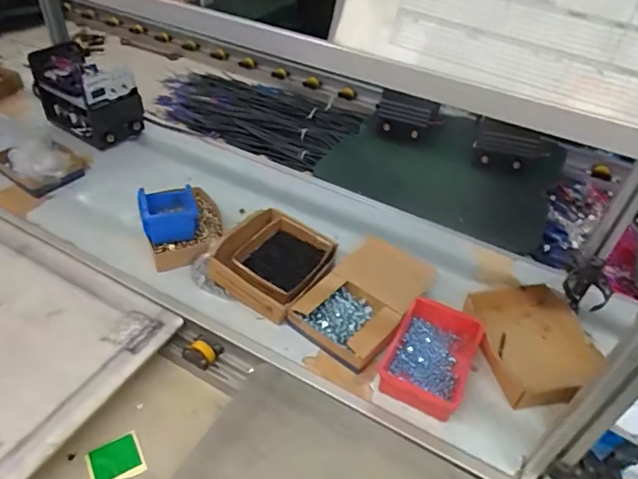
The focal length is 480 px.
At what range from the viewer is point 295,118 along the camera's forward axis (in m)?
1.63

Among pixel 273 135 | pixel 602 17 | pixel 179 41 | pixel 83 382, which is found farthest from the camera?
pixel 179 41

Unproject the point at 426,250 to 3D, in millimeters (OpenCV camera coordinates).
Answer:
(254, 25, 1135)

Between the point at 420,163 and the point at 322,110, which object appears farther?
the point at 322,110

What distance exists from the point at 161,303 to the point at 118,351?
12.1 cm

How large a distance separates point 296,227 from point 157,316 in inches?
13.55

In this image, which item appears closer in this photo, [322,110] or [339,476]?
[339,476]

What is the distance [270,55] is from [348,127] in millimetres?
523

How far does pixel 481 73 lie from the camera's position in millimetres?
422

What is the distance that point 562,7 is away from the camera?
36.4 centimetres

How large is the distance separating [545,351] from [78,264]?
0.95 metres

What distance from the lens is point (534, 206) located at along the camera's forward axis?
123.0 centimetres

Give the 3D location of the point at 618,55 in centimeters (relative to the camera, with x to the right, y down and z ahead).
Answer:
(22.7, -13.9, 36.5)

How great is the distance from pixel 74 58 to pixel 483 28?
4.407 feet

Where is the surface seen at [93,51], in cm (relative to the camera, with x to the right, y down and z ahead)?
(-103.6, -86.4, 220.5)

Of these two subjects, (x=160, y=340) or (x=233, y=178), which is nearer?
(x=160, y=340)

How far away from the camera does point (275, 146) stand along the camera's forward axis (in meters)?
1.51

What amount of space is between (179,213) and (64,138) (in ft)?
2.06

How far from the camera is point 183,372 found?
87.2 centimetres

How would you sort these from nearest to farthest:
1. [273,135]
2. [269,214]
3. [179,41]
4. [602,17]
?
1. [602,17]
2. [269,214]
3. [273,135]
4. [179,41]

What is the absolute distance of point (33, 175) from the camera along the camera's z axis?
1160mm

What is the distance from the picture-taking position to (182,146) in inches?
55.63

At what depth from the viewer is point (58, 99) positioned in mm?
1372
